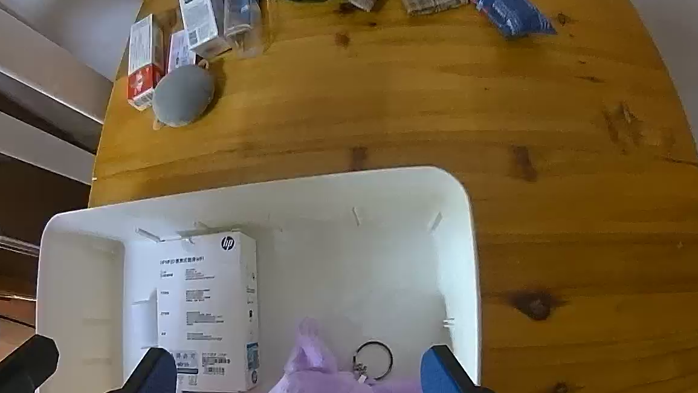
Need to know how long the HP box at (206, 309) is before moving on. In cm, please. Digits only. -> 11.1
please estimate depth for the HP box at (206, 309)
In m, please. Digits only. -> 0.255
